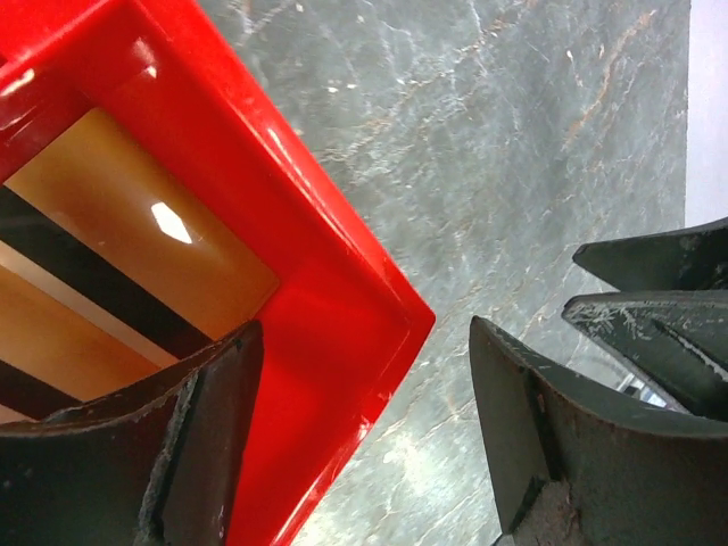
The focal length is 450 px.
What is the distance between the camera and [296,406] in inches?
5.95

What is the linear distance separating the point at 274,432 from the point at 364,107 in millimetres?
144

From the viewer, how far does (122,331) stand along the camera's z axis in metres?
0.15

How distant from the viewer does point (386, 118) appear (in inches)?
8.37

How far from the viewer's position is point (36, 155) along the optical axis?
12.8 centimetres

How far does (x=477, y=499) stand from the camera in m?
0.32

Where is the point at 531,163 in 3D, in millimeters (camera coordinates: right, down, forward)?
(107, -74, 295)

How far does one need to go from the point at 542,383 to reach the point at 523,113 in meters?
0.23

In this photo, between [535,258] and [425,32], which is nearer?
[425,32]

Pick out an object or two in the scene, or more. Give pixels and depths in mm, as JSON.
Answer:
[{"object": "red tray", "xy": [341, 319], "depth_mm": 161}]

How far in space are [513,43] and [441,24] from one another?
0.06 m

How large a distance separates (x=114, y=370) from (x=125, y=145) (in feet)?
0.25

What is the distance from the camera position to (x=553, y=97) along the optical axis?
11.81 inches

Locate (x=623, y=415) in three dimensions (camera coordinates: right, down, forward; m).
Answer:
(0.043, 0.024, 0.075)

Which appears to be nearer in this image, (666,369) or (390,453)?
(666,369)

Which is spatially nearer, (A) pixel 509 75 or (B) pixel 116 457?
(B) pixel 116 457

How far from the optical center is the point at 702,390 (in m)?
0.18

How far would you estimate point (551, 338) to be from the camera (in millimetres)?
350
